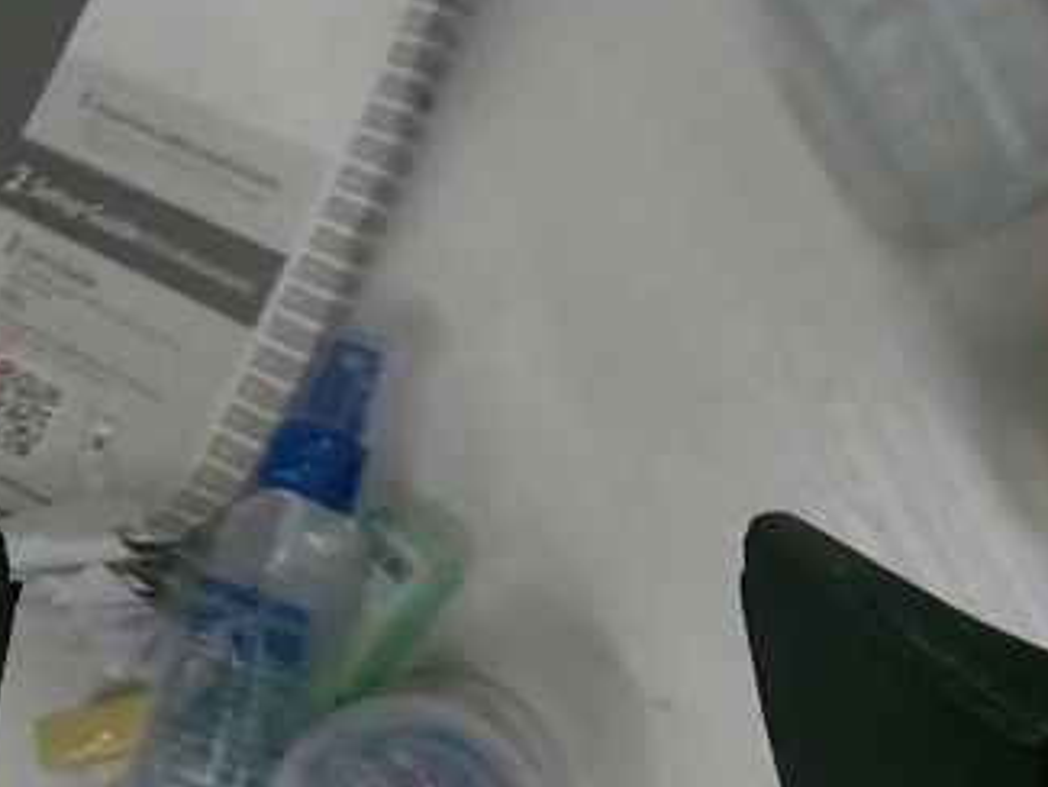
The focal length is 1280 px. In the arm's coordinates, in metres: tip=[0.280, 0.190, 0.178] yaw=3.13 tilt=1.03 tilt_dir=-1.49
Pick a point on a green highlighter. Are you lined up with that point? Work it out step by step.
Green highlighter: at (417, 572)
Going straight down, the gripper lands at: (508, 566)
Offset right in the picture ≈ -0.019 m
Offset up in the picture ≈ -0.001 m
Picture right, in the arm's axes = (cos(yaw), sin(yaw)) = (cos(3.13), sin(3.13)) = (-1.000, 0.012)
Picture up, in the arm's axes = (-sin(yaw), cos(yaw)) = (-0.012, -1.000)
Move = offset right × picture right + offset up × picture up = -0.019 × (-1.000, 0.012) + (-0.001) × (-0.012, -1.000) = (0.019, 0.001) m
Target = tip + move = (0.280, 0.190) + (0.019, 0.001) = (0.299, 0.191) m
Length of the move = √(0.019² + 0.001²) = 0.019 m
Lined up (within 0.02 m)? 0.019 < 0.02, so yes
